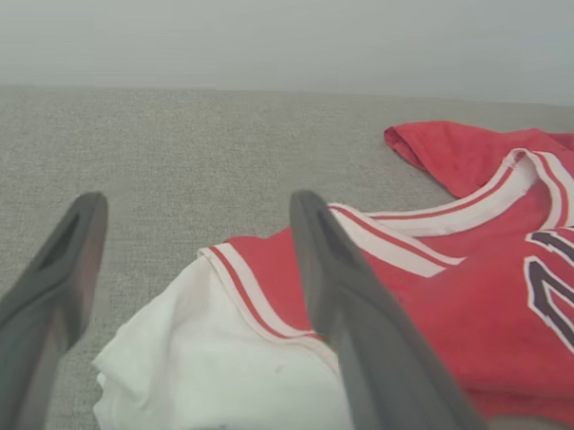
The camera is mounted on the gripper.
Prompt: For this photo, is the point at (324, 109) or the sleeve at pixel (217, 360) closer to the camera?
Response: the sleeve at pixel (217, 360)

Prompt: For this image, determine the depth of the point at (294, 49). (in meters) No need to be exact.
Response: ~0.60 m

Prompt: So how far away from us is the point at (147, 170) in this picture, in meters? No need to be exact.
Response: ~0.29 m

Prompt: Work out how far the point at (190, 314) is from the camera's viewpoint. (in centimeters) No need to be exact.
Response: ~19 cm

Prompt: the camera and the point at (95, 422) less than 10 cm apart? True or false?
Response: false

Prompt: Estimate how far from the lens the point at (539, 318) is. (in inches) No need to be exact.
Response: ~8 in

